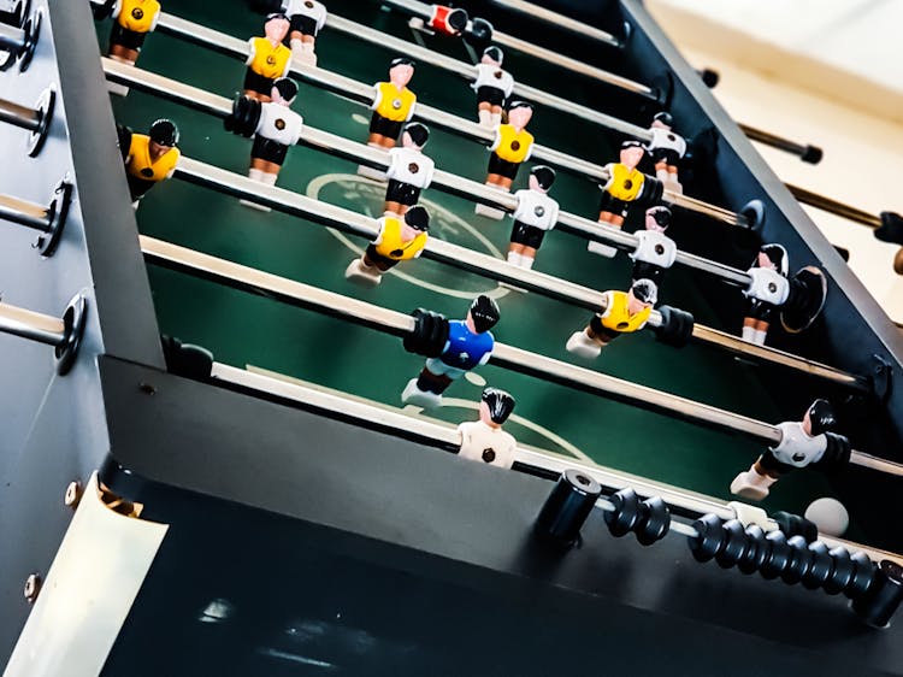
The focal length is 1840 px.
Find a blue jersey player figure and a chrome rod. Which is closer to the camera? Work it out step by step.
Blue jersey player figure: pixel (448, 349), depth ≈ 133.3 cm
Chrome rod: pixel (422, 110), depth ≈ 164.7 cm
Compare the depths: 133.3 < 164.7
Closer to the camera: blue jersey player figure
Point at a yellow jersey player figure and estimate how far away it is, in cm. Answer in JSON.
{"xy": [508, 153], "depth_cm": 164.0}
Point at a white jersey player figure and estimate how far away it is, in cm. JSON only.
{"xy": [275, 135], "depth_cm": 148.3}
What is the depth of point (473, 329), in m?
1.324
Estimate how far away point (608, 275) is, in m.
1.652
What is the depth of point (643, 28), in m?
2.014
